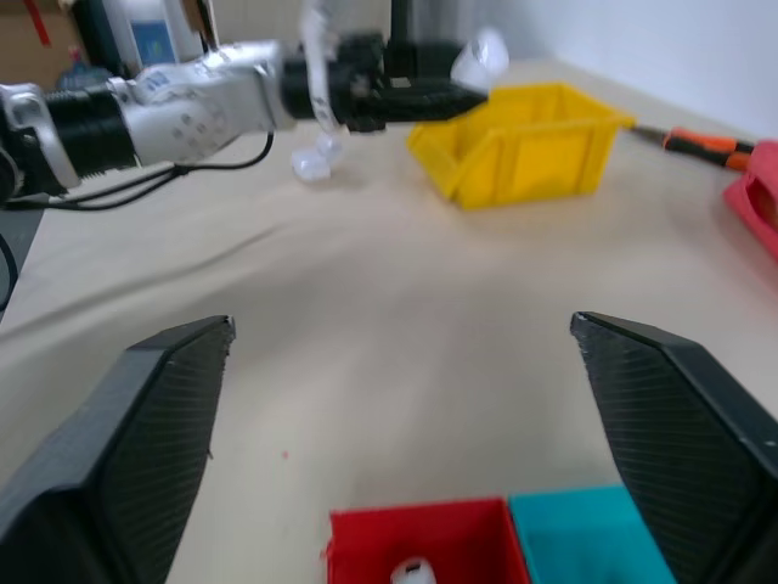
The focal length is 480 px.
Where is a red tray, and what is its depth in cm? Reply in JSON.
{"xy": [468, 542], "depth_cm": 19.7}
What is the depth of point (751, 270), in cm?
34.6
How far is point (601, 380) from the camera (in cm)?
9.3
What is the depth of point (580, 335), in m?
0.102
